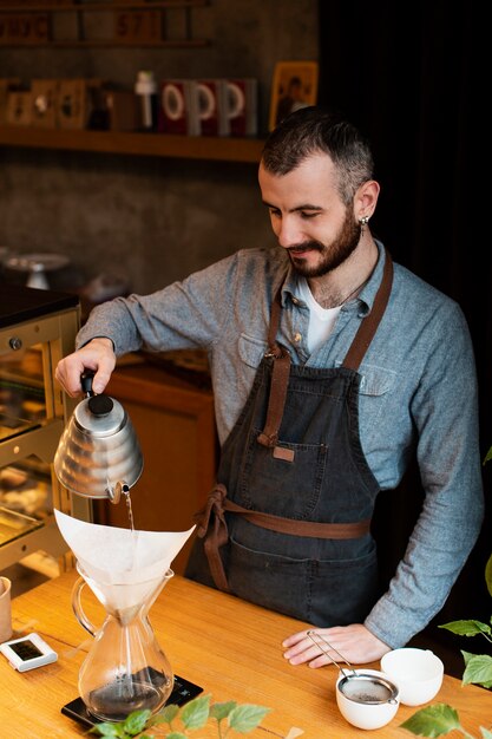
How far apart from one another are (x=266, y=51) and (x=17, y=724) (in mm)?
2474

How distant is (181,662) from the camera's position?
1.62 meters

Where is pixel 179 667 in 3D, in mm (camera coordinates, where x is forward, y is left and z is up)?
(1606, 107, -484)

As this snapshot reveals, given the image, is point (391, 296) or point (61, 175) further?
point (61, 175)

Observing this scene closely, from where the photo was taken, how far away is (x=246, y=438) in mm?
2012

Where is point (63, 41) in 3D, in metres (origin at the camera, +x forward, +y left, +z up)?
(3.82, 0.71, 1.27)

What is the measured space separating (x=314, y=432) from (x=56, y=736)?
2.44 ft

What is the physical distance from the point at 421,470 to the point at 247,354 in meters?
0.42

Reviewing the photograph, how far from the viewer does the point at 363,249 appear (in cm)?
195

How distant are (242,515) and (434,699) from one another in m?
0.61

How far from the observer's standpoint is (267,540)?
1.99 metres

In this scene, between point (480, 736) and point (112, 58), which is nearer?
point (480, 736)

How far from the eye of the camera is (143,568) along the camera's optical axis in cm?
137

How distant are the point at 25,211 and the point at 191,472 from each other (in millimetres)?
1535

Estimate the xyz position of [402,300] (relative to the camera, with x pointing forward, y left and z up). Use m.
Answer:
(1.93, -0.31, 0.13)

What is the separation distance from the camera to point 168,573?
1423 millimetres

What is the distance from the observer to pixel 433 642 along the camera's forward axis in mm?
3131

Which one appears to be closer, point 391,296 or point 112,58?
point 391,296

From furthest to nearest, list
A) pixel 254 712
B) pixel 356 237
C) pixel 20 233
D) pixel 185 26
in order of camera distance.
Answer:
1. pixel 20 233
2. pixel 185 26
3. pixel 356 237
4. pixel 254 712

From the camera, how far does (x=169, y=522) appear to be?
345 centimetres

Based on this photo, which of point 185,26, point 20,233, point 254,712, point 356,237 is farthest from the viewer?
point 20,233

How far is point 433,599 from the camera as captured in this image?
73.2 inches

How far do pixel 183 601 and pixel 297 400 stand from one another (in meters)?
0.44
